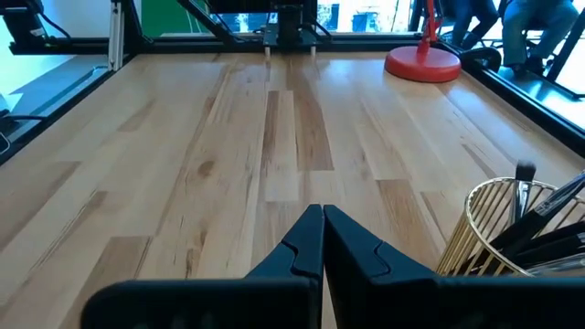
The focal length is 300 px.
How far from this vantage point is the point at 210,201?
313 mm

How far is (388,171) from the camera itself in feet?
1.163

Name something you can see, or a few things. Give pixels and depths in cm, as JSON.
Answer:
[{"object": "cup", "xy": [512, 232], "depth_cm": 16.9}]

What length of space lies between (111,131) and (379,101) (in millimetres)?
419

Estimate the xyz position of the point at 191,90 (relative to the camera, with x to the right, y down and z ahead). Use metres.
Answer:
(-0.193, -0.132, 0.531)

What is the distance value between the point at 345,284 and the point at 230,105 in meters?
0.448

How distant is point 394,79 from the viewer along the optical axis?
0.577 metres

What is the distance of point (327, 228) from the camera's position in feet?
0.284

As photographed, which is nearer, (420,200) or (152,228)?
(152,228)

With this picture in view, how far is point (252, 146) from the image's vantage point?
39.3 centimetres

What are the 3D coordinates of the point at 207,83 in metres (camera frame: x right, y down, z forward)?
(-0.171, -0.152, 0.558)

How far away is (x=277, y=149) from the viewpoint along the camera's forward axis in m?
0.388

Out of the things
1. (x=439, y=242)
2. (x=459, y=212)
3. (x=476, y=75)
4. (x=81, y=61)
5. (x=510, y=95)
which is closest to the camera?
(x=439, y=242)

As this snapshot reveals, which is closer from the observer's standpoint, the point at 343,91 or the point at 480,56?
the point at 343,91

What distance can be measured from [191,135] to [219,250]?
20.7 centimetres

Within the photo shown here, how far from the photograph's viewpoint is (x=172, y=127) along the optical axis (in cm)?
43.0

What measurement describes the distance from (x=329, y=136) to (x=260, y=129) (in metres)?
0.100

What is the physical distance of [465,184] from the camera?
335 millimetres
